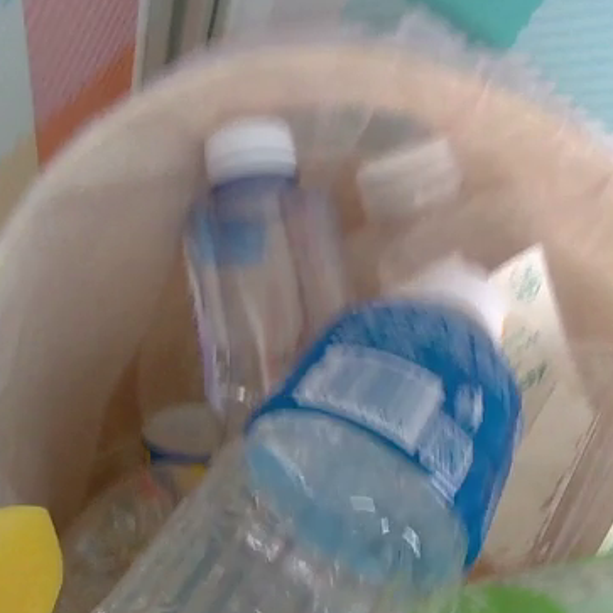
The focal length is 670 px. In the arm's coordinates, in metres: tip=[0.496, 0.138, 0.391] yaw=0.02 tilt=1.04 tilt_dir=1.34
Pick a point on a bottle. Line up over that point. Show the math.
Bottle: pixel (301, 575)
Spot straight below the gripper: (271, 591)
Error right in the picture ≈ 0.006 m
Error up in the picture ≈ 0.004 m
Picture right, in the arm's axes = (cos(yaw), sin(yaw)) = (cos(0.02), sin(0.02)) = (1.000, 0.020)
Picture up, in the arm's axes = (-sin(yaw), cos(yaw)) = (-0.020, 1.000)
Move = error right * picture right + error up * picture up = 0.006 * (1.000, 0.020) + 0.004 * (-0.020, 1.000) = (0.006, 0.004) m
New position = tip + move = (0.496, 0.138) + (0.006, 0.004) = (0.502, 0.142) m
Length of the move = sqrt(0.006^2 + 0.004^2) = 0.007 m
Lined up to begin with (within 0.02 m)? 0.007 < 0.02, so yes
